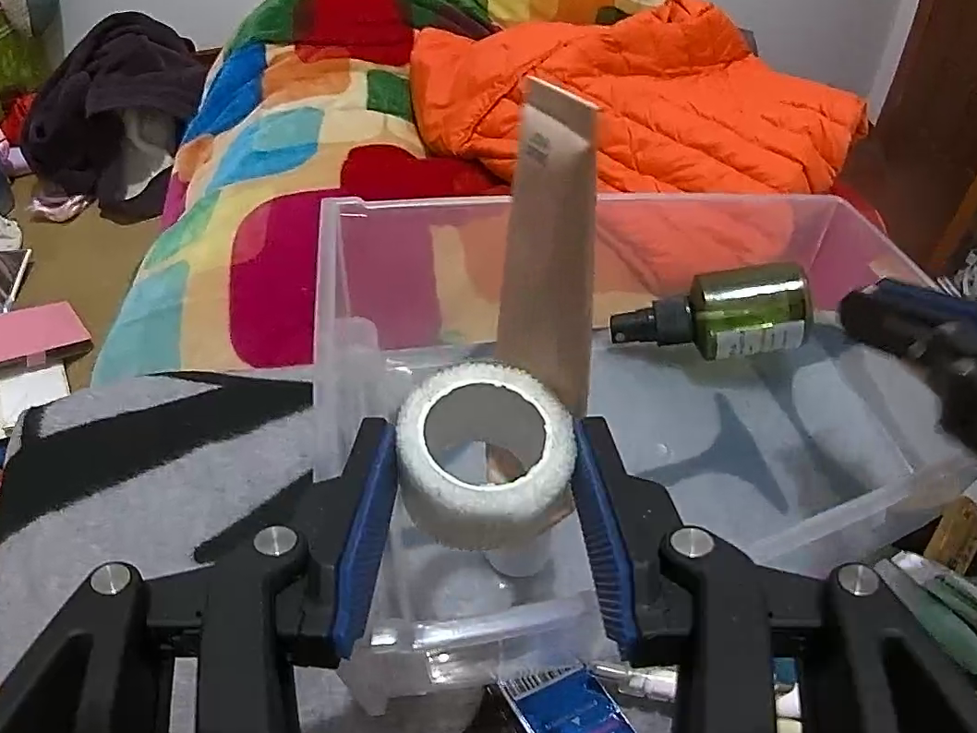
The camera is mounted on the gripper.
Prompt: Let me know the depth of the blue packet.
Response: 13.0 cm

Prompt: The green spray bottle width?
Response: 3.9 cm

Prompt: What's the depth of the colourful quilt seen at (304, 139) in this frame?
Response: 54.8 cm

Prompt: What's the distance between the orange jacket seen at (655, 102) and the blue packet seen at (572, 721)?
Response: 51.3 cm

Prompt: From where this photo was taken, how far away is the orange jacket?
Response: 51.5 cm

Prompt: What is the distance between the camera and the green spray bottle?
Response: 23.8 cm

